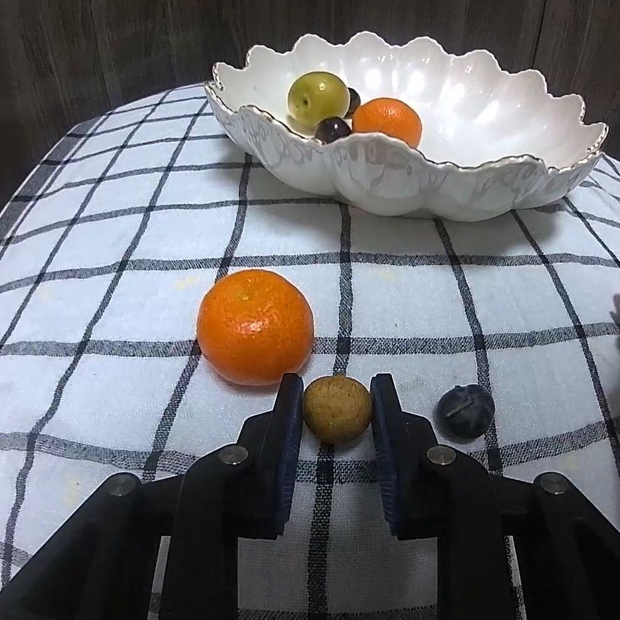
Pick the nearer of the green fruit seen at (x=318, y=96) and the tan small fruit seen at (x=335, y=401). Answer: tan small fruit
How wide is the mandarin seen at (x=254, y=318) from the gripper's point of view? Give it in cm. Answer: 4.3
Does the mandarin seen at (x=254, y=318) or the white scalloped bowl seen at (x=501, y=145) sit farther from the camera? Answer: white scalloped bowl
